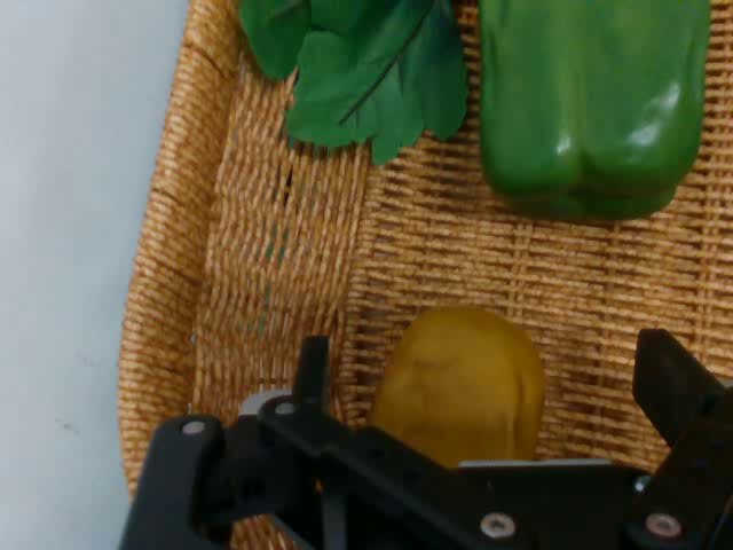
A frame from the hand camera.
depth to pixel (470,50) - 26.0 cm.
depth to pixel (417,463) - 11.0 cm.
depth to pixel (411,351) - 19.1 cm.
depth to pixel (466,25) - 26.3 cm.
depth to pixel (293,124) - 25.1 cm.
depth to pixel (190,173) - 20.7 cm.
